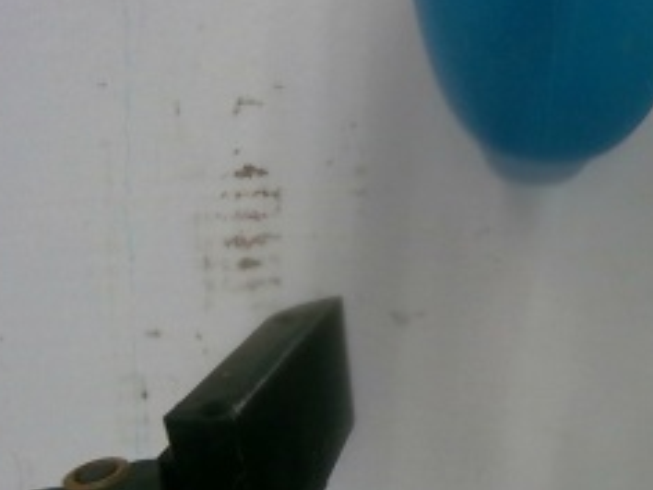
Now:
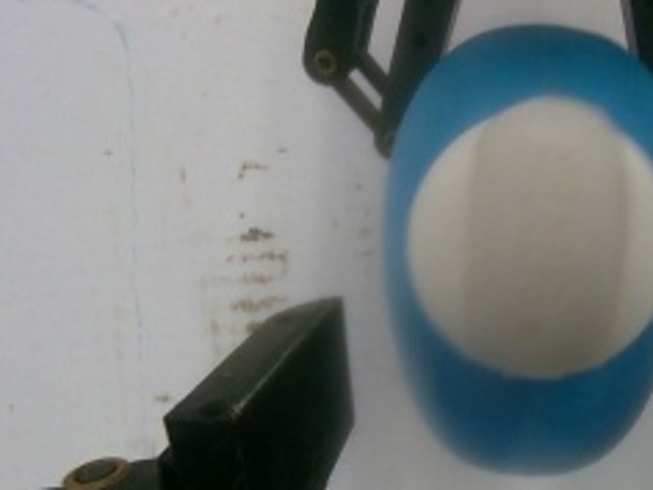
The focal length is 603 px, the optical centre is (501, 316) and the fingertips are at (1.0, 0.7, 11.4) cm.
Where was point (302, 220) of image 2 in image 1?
[297, 157]
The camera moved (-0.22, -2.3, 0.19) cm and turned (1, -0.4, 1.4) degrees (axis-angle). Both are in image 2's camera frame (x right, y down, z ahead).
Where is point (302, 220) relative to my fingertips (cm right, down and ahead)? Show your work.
Same point in image 1: (297, 157)
Lens distortion: small
Without the rotation = (297, 157) rotated by (-1, 0.4, -1.4) degrees = (299, 173)
Parallax in y = 173 - 220 = -47 px
Pixels from centre = 173 - 316 = -143 px
Depth = (focal length × move down - pixels from centre × move ahead) / parallax = (603 × (-2.3) - (-143) × 0.19) / (-47) = (-1386.9 - (-27.17)) / (-47) = -1359.73 / (-47) = 28.9 cm
Right of the camera = (x - centre x) × depth / focal length = (302 - 501) × 28.9 / 603 = -9.5 cm
Down from the camera = (y - centre y) × depth / focal length = (220 - 316) × 28.9 / 603 = -4.6 cm
Offset = (right, down, depth) - fingertips = (-9.5, -4.6, 28.9) - (1.0, 0.7, 11.4) = (-10.5, -5.3, 17.5) cm
Between the fingers? no
